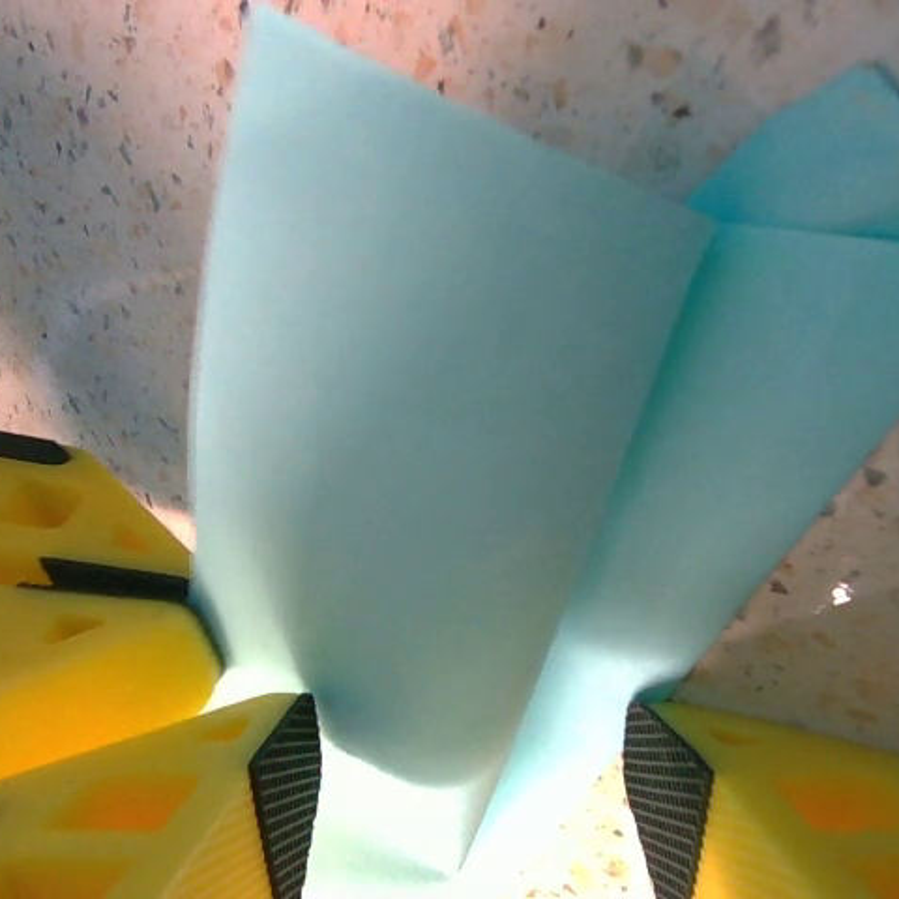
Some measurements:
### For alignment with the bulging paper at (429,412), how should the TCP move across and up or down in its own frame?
0.2 in to the left, then 1.6 in up

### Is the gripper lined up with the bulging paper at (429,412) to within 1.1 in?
no

